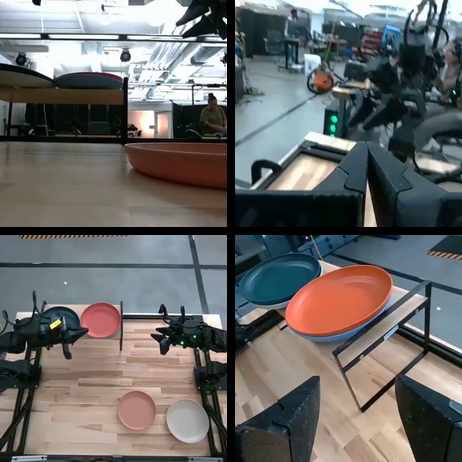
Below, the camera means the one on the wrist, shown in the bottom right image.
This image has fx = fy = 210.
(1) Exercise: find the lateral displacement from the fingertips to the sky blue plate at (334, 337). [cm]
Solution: Left by 1.8 cm.
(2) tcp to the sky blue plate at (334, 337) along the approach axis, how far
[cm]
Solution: 19.9 cm.
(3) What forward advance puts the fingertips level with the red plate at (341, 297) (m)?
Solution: 0.309 m.
